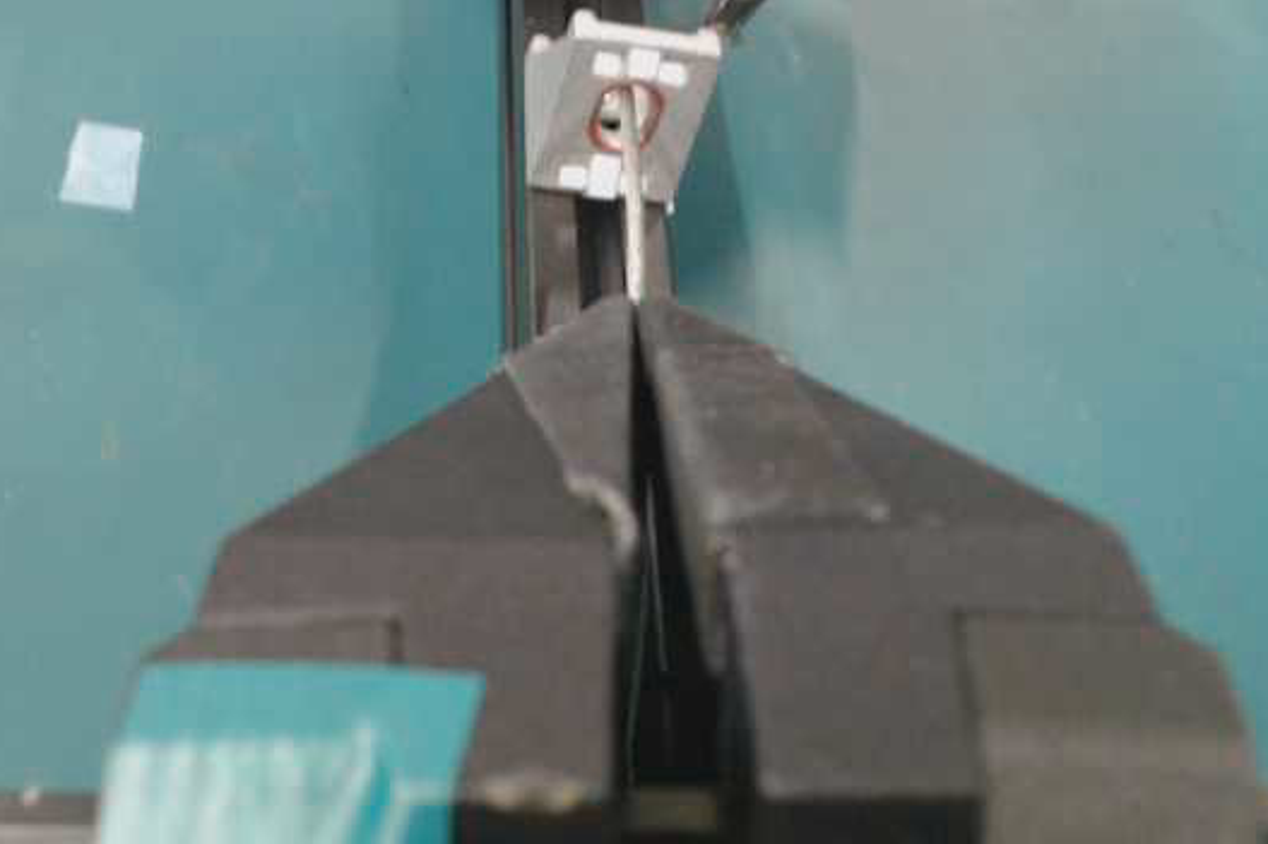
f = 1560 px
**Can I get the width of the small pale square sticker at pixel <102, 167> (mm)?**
11 millimeters.

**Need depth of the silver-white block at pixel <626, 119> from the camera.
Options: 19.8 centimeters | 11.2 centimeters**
19.8 centimeters

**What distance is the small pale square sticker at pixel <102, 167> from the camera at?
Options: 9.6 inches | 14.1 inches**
9.6 inches

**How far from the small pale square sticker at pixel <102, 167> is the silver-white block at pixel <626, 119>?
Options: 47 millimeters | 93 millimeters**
93 millimeters

